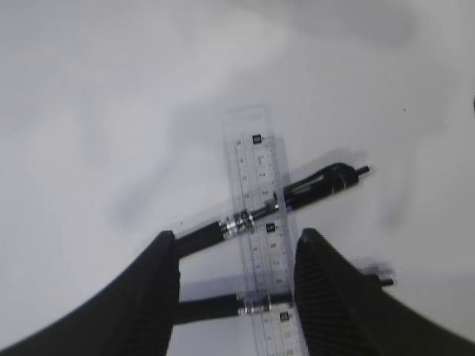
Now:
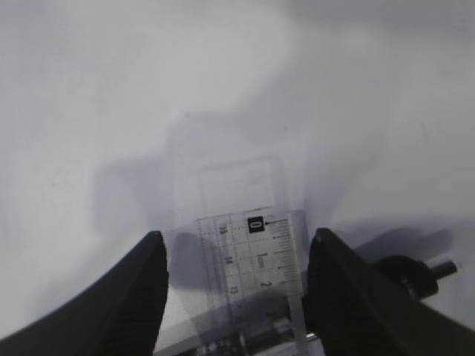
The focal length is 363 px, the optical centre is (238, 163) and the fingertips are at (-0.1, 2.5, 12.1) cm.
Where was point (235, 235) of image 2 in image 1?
[245, 145]
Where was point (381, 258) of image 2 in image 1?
[328, 165]
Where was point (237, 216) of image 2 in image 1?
[246, 134]
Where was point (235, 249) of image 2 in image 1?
[245, 153]
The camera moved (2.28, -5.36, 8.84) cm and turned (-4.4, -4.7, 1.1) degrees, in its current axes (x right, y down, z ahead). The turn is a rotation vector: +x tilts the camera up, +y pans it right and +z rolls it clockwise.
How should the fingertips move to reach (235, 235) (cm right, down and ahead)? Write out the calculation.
Same point in image 1: (245, 145)
Lens distortion: small
With the camera's turn undone = (245, 145) rotated by (4.4, 4.7, -1.1) degrees = (274, 116)
Shift in y = 116 - 235 = -119 px
Pixels from centre = 116 - 163 = -47 px
Depth = (focal length × move down - pixels from centre × move ahead) / shift = (363 × (-5.36) - (-47) × 8.84) / (-119) = (-1945.68 - (-415.48)) / (-119) = -1530.2 / (-119) = 12.9 cm
Right of the camera = (x - centre x) × depth / focal length = (235 - 238) × 12.9 / 363 = -0.1 cm
Down from the camera = (y - centre y) × depth / focal length = (235 - 163) × 12.9 / 363 = 2.6 cm
Offset = (right, down, depth) - fingertips = (-0.1, 2.6, 12.9) - (-0.1, 2.5, 12.1) = (0.0, 0.1, 0.8) cm
Would closing now pinch that exact spot? maybe
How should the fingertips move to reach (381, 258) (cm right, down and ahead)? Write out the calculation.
Same point in image 1: (328, 165)
Lens distortion: small
With the camera's turn undone = (328, 165) rotated by (4.4, 4.7, -1.1) degrees = (360, 135)
Shift in y = 135 - 258 = -123 px
Pixels from centre = 135 - 163 = -28 px
Depth = (focal length × move down - pixels from centre × move ahead) / shift = (363 × (-5.36) - (-28) × 8.84) / (-123) = (-1945.68 - (-247.52)) / (-123) = -1698.16 / (-123) = 13.8 cm
Right of the camera = (x - centre x) × depth / focal length = (381 - 238) × 13.8 / 363 = 5.4 cm
Down from the camera = (y - centre y) × depth / focal length = (258 - 163) × 13.8 / 363 = 3.6 cm
Offset = (right, down, depth) - fingertips = (5.4, 3.6, 13.8) - (-0.1, 2.5, 12.1) = (5.5, 1.1, 1.7) cm
Would closing now pinch that exact spot? no
